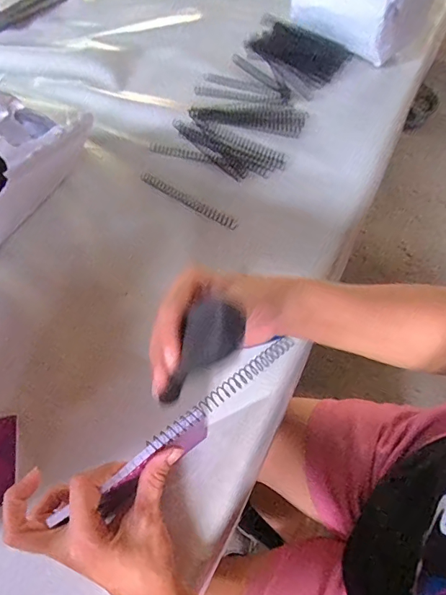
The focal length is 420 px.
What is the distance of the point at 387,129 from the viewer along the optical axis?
644 millimetres

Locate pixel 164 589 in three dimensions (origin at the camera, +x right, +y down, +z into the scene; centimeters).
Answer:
(-4.0, 19.9, 27.6)

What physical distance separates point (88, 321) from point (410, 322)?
31.3cm

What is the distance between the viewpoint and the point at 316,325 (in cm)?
34.4

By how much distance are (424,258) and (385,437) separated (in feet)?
3.807

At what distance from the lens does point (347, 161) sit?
58.2 cm

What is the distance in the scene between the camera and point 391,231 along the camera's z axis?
154.2 cm

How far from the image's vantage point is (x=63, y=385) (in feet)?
1.344

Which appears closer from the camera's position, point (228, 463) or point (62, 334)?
point (228, 463)

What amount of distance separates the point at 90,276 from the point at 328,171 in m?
0.334

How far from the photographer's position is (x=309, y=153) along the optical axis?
58.4 centimetres

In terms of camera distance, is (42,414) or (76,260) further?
(76,260)

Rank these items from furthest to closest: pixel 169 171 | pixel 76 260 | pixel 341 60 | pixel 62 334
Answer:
1. pixel 341 60
2. pixel 169 171
3. pixel 76 260
4. pixel 62 334

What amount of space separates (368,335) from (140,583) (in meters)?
0.252

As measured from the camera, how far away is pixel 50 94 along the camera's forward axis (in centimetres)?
65.5

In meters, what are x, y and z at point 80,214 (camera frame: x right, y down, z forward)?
(-0.183, -0.105, 0.540)

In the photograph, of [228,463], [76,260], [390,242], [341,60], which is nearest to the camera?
[228,463]

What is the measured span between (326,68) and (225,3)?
0.272m

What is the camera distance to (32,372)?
1.354 feet

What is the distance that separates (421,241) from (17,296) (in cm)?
141.4

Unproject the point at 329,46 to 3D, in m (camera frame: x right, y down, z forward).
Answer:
(0.162, -0.382, 0.683)

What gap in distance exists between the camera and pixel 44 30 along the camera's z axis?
74.7 centimetres

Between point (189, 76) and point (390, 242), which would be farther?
point (390, 242)
